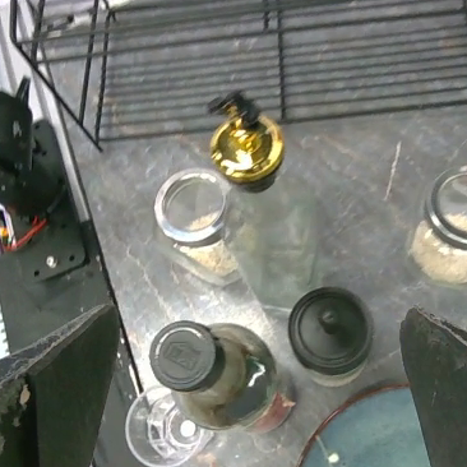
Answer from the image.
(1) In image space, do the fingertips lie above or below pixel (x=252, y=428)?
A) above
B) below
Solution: A
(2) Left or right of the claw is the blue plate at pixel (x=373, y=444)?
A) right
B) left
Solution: A
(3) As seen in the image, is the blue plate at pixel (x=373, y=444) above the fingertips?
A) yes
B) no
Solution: B
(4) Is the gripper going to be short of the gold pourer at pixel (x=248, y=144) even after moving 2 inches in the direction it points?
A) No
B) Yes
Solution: B
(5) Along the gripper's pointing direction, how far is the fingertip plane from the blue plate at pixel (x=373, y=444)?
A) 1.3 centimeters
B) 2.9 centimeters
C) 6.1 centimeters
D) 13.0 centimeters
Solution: C
